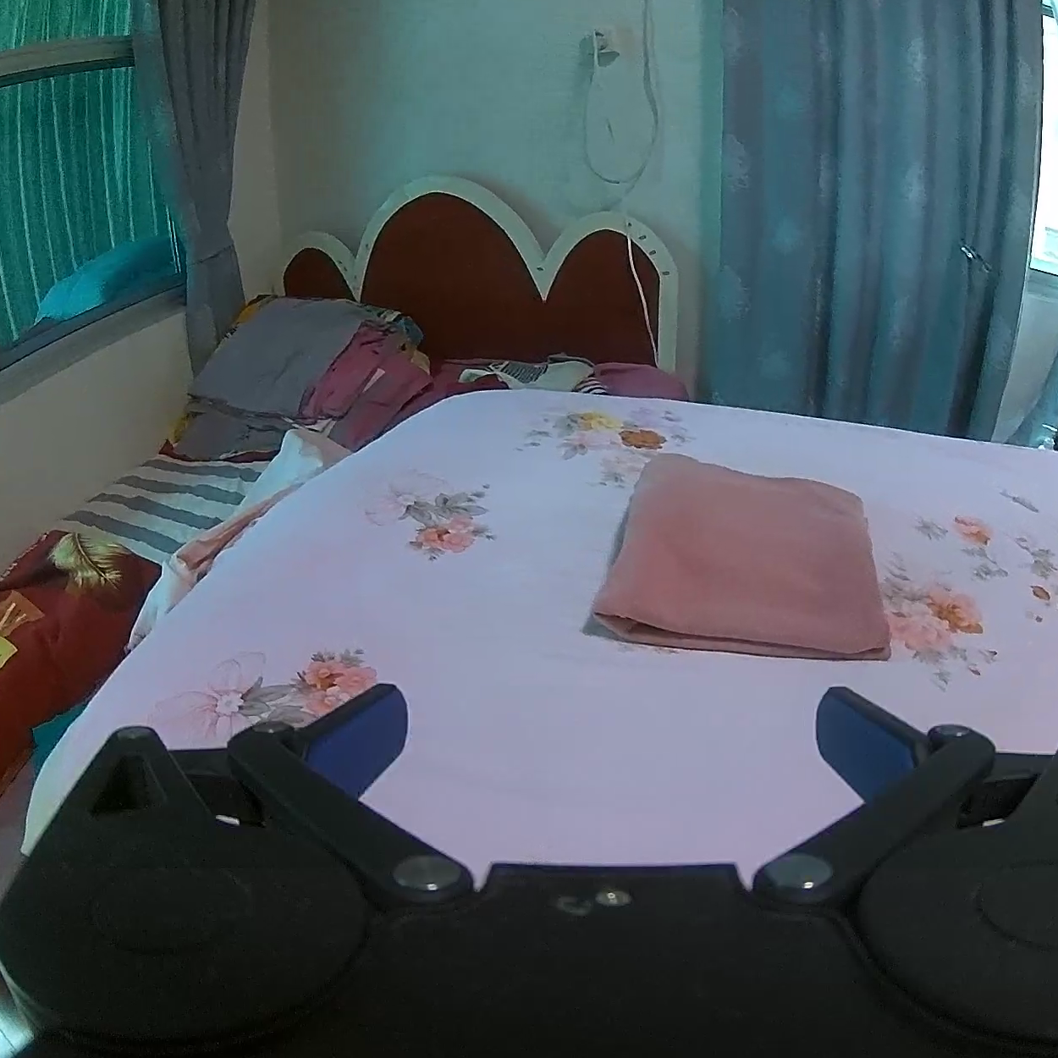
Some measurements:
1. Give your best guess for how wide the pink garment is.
Approx. 9.7in.
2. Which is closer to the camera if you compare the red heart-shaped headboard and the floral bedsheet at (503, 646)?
The floral bedsheet.
